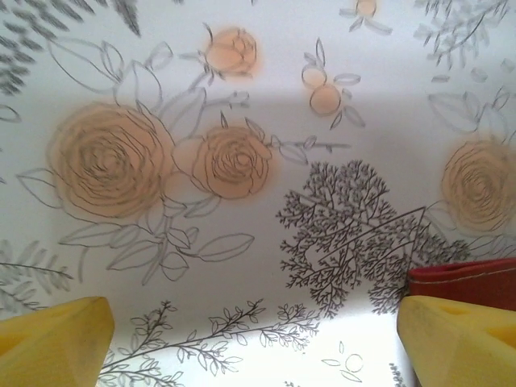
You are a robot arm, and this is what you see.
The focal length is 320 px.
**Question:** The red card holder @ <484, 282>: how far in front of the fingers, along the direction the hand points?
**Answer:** Something like 0.025 metres.

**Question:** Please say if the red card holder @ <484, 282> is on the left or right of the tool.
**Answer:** right

